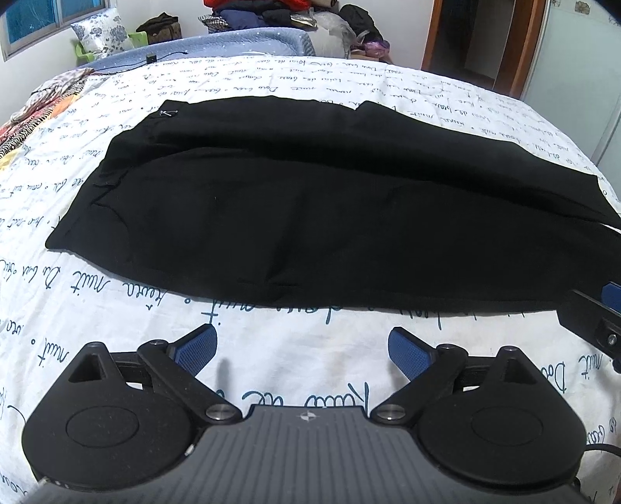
I want to know how far the small metal clasp @ column 169, row 113 is from the camera. In mm, please. Number only.
374

Is the distance from the camera to the black pants @ column 311, row 202 smaller than the distance from the camera to pixel column 320, row 494?
No

Find the depth of pixel column 140, row 316. In mm, please. Number only.
203

Distance of pixel column 331, row 413 from camera < 100 mm?
Yes

Tell me how far into the scene pixel column 391, row 288 sits, measured from the camera. In mm, please. Number only.
219

I'm checking: the white bedspread @ column 303, row 361 further than 400 mm from the camera?
No

